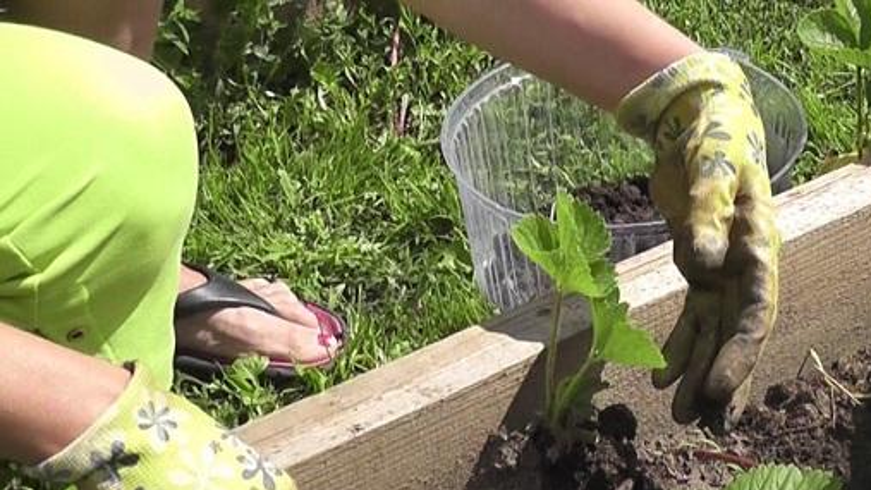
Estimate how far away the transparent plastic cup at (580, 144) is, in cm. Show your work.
Endpoints: (466, 241), (797, 98)
True size ~ 28.8 cm
Apparent size = sqrt((797 - 466)**2 + (241 - 98)**2) = 361 px
Focal length ~ 2360 px
Depth = focal length * true size / apparent size = 2360 * 28.8 / 361 = 188.3 cm
